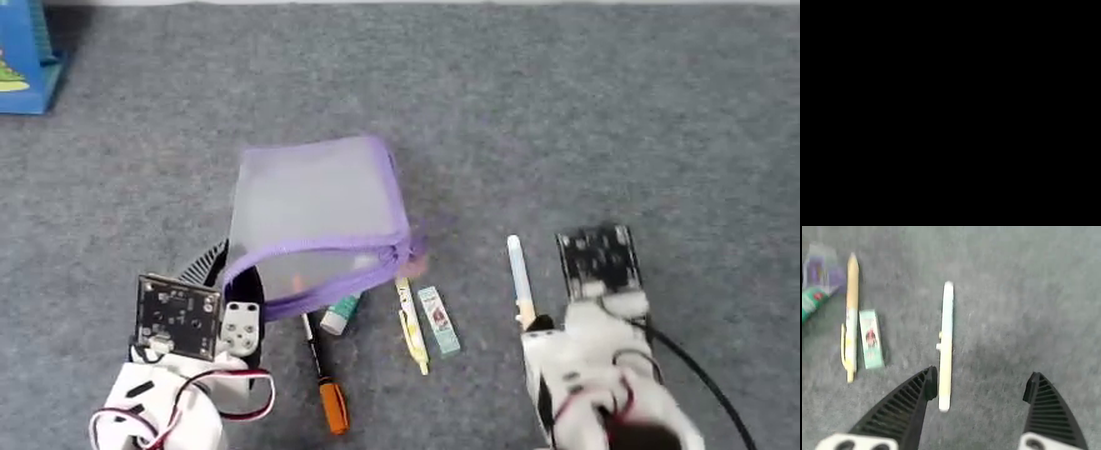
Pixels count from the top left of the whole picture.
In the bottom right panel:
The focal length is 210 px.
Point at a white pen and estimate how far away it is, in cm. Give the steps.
Location: (945, 345)
Opposite edges: (942, 412), (946, 281)
Size in pixels = √((946 - 942)² + (412 - 281)²) = 131 px
Real size ≈ 15.3 cm
Distance = focal length · real size / size in pixels = 210 · 15.3 / 131 = 24.5 cm
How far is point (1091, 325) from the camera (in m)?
0.27
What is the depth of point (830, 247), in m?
0.26
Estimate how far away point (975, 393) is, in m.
0.23
